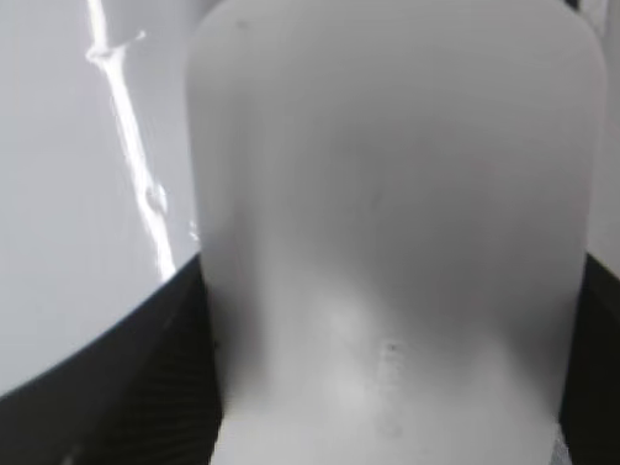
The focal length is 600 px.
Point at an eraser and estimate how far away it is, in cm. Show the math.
Pixel: (392, 163)
Edge pixels: (199, 224), (587, 224)
Size in pixels = 587 - 199 = 388 px
True size ≈ 6.2 cm
Depth = focal length * true size / size in pixels = 600 * 6.2 / 388 = 9.6 cm
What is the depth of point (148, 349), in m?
0.080
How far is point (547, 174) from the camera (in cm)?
9.3
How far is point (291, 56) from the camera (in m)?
0.089
